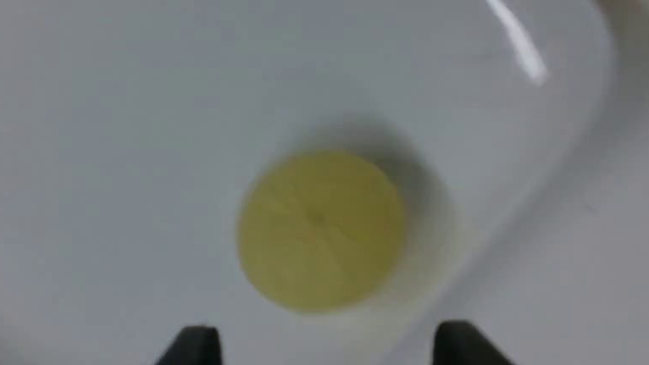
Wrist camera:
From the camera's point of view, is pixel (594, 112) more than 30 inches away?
No.
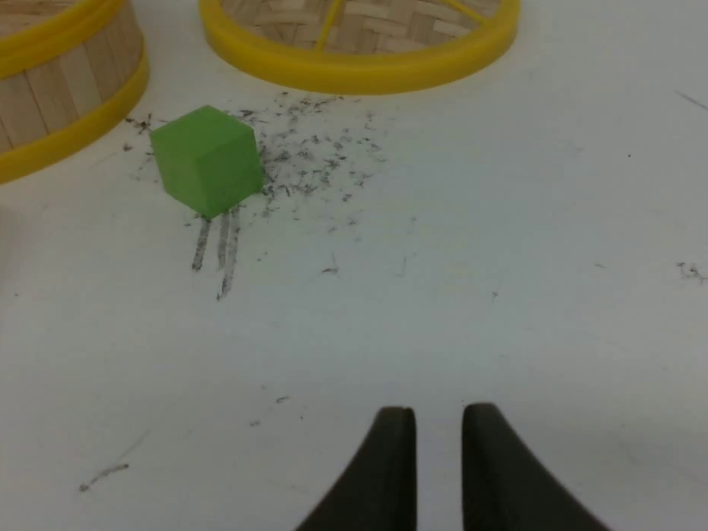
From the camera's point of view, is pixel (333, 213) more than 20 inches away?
No.
